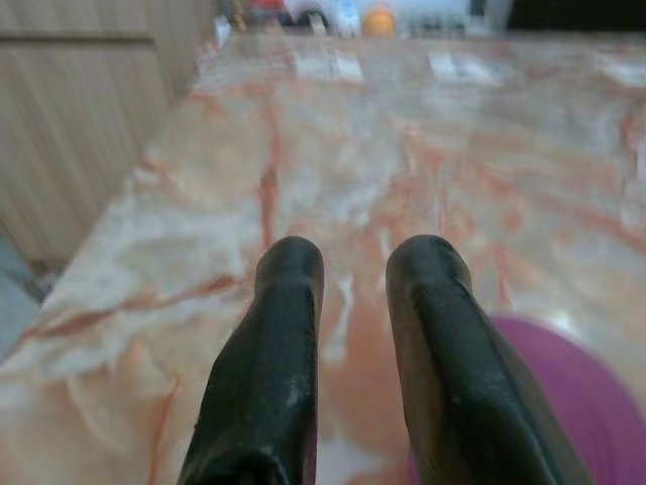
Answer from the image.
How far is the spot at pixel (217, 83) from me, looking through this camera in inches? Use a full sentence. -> From the viewpoint of this photo, the spot at pixel (217, 83) is 22.9 inches away.
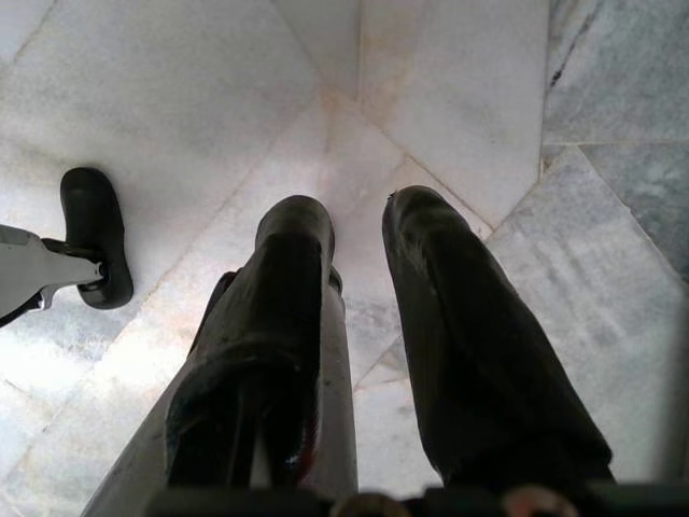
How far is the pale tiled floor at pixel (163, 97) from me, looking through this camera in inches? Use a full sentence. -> From the viewpoint of this photo, the pale tiled floor at pixel (163, 97) is 23.0 inches away.
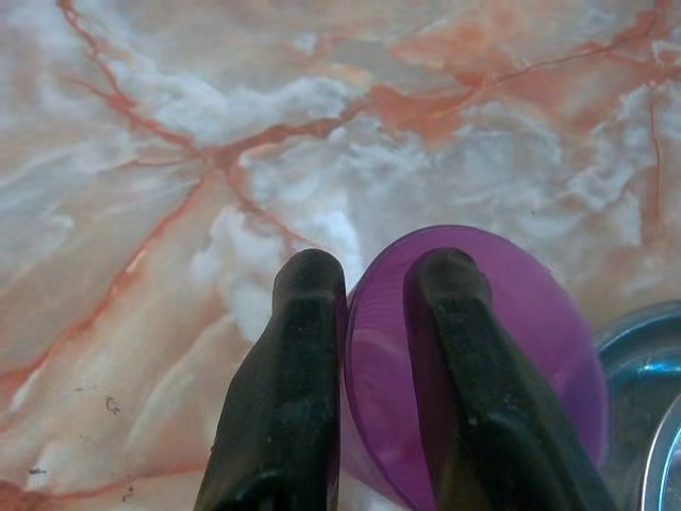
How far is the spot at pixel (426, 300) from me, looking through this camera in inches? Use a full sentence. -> From the viewpoint of this photo, the spot at pixel (426, 300) is 3.1 inches away.
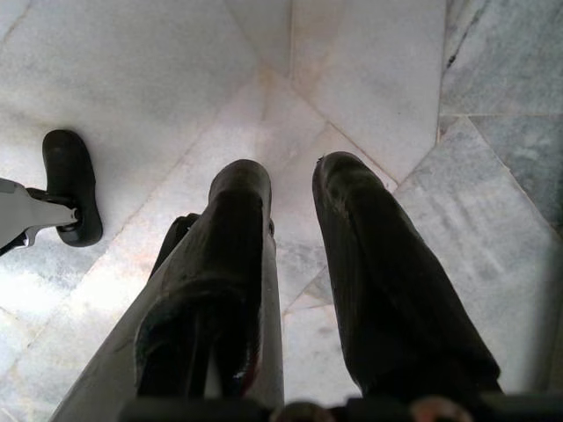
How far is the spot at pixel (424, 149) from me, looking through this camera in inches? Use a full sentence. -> From the viewpoint of this photo, the spot at pixel (424, 149) is 24.6 inches away.
